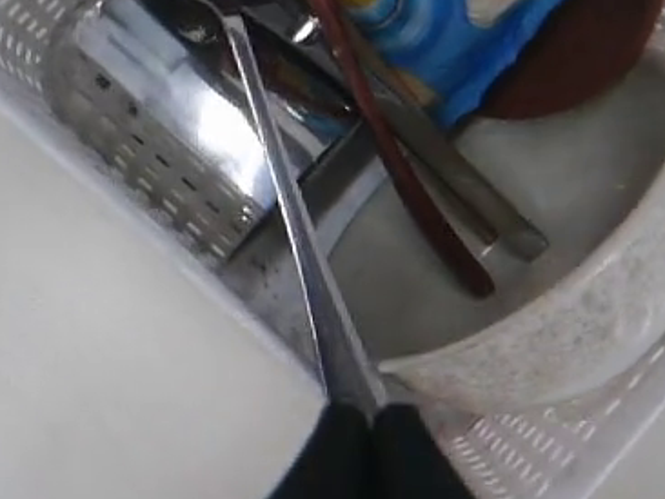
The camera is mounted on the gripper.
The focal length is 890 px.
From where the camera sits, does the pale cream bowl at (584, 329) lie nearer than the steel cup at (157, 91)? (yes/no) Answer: yes
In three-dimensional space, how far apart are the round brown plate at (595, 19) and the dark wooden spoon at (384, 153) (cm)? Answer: around 6.9cm
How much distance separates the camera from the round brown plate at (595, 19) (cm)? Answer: around 23.7cm
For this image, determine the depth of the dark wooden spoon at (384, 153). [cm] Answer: around 26.3cm
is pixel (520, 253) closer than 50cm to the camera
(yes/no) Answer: yes
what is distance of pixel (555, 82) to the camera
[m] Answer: around 0.262m
